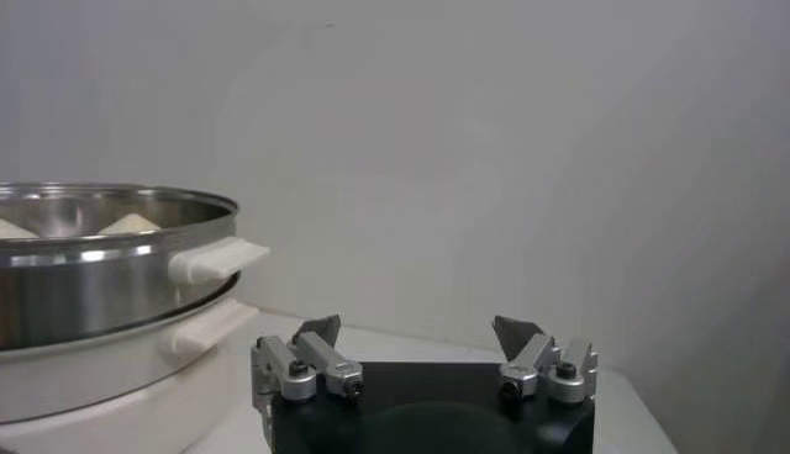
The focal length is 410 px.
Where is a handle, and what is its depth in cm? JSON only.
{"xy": [210, 262], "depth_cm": 32.1}
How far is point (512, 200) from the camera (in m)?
0.581
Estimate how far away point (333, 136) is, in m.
0.623
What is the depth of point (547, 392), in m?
0.152
